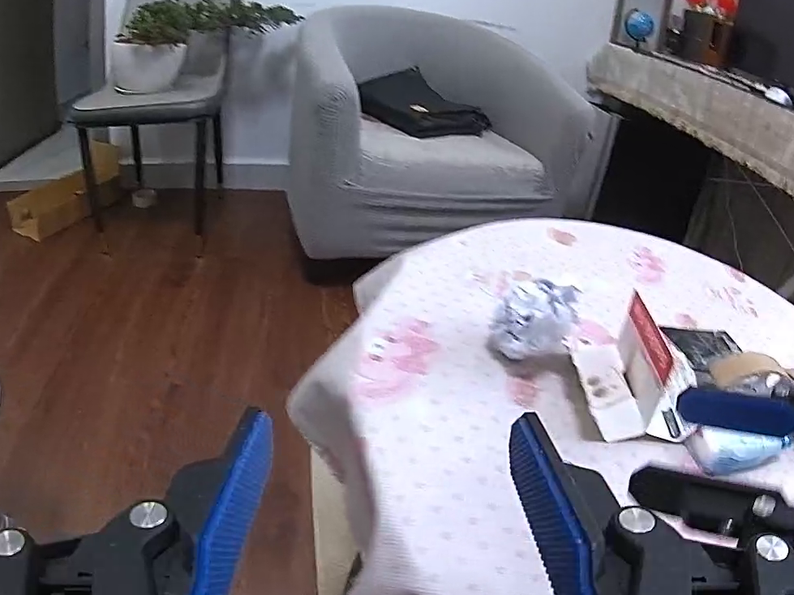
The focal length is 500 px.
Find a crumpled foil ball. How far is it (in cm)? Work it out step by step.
Position in the image: (530, 318)
Edges: (525, 360), (544, 279)
Size in the image = sqrt((544 - 525)^2 + (360 - 279)^2) = 83 px
True size ≈ 4.7 cm
Depth = focal length * true size / size in the image = 500 * 4.7 / 83 = 28.3 cm
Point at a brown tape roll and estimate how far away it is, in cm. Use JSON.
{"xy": [744, 366], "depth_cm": 23.7}
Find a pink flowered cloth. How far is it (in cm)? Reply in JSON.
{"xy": [473, 404], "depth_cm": 25.9}
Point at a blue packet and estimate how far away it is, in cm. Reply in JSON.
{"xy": [736, 451], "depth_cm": 21.7}
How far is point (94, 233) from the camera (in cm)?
137.2
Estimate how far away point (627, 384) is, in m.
0.279
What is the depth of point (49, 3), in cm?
184.6
